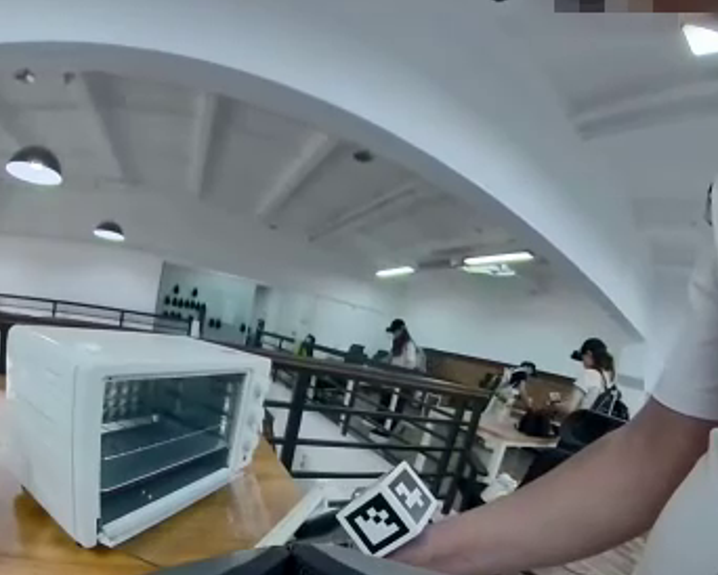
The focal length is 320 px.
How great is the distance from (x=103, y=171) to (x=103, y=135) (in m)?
0.782

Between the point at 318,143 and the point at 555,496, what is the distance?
426.0 cm

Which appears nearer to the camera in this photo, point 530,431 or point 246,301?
point 530,431

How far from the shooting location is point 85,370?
0.826 ft

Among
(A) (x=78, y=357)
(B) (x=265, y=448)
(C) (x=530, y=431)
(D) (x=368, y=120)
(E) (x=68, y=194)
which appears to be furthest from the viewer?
(E) (x=68, y=194)

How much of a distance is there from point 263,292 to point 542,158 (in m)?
4.956

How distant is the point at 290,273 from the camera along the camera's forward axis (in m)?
6.074

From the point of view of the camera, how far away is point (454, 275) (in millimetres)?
5942

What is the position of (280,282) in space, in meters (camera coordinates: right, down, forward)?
(-1.466, -0.132, 5.948)

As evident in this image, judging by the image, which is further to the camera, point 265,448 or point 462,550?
point 265,448

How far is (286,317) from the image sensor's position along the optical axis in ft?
19.253

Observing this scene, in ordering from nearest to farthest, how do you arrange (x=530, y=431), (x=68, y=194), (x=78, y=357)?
1. (x=78, y=357)
2. (x=530, y=431)
3. (x=68, y=194)

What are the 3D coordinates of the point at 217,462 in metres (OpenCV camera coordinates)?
(-0.281, 0.345, 0.522)

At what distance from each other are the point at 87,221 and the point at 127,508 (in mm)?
5984

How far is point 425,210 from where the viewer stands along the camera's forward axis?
4745mm

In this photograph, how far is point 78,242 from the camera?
4429mm

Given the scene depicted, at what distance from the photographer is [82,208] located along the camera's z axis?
4.246 m

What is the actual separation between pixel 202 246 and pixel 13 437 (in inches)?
223.71

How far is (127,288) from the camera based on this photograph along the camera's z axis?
494.7cm

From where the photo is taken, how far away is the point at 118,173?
4.354m

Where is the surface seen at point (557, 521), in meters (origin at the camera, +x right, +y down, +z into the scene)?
(0.240, 0.240, 0.274)

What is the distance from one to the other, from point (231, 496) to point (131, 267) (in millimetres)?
6027

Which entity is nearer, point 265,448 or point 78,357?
point 78,357
